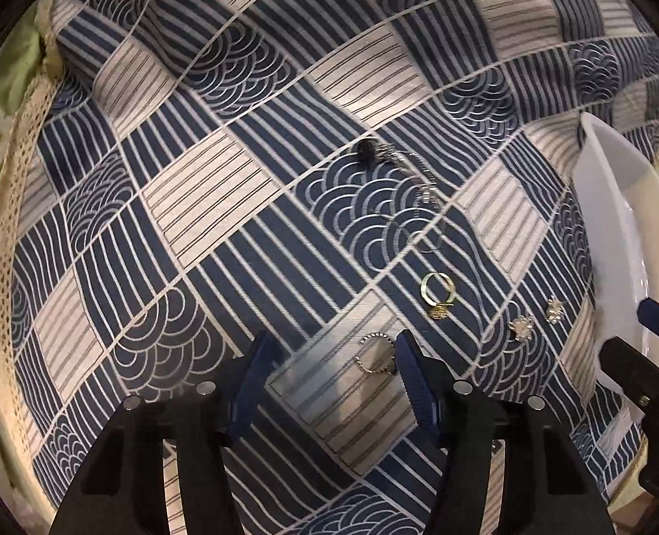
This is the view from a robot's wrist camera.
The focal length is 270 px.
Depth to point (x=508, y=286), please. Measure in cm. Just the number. 15
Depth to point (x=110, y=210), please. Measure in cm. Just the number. 14
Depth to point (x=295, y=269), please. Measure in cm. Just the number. 14
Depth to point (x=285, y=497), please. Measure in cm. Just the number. 10
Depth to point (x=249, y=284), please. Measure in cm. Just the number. 14
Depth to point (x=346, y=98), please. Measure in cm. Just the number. 17
